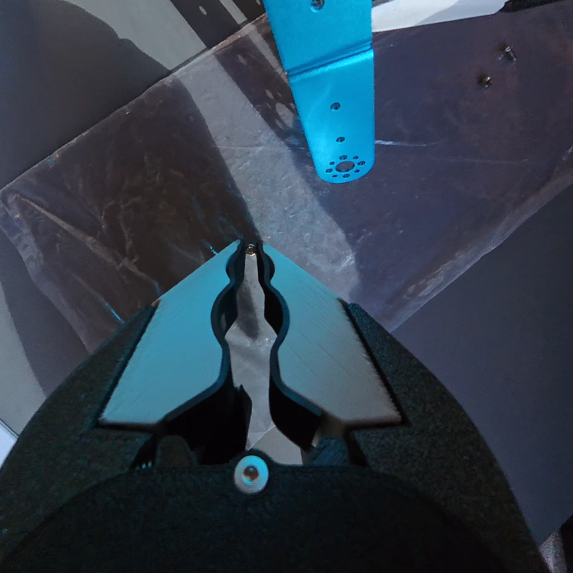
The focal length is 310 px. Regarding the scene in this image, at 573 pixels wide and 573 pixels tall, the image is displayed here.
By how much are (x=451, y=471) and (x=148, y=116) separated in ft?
0.608

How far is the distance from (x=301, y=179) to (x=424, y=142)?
0.069m

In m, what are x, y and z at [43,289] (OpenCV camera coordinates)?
(-0.119, 0.001, 0.140)

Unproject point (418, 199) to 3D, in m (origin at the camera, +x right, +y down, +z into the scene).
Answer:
(0.067, -0.046, 0.167)

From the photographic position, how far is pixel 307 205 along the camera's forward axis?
160mm

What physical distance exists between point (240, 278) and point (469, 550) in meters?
0.102

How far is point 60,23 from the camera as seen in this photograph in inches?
5.95

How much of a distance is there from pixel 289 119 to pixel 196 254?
0.285 feet

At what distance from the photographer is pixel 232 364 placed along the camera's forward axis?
5.84 inches

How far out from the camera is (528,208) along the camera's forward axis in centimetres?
17.3

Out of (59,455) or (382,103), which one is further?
(382,103)

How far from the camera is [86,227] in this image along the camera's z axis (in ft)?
0.475

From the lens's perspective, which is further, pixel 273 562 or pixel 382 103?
pixel 382 103

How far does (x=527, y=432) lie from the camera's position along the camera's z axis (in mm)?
163

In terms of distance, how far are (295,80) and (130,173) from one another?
0.330 feet

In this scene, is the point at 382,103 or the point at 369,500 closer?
the point at 369,500

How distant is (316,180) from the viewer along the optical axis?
16.1 cm

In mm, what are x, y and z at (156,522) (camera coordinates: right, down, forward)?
(-20, 35, 46)

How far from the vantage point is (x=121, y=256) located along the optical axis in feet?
0.479

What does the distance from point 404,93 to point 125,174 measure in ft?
0.508

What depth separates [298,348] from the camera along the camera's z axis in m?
0.082
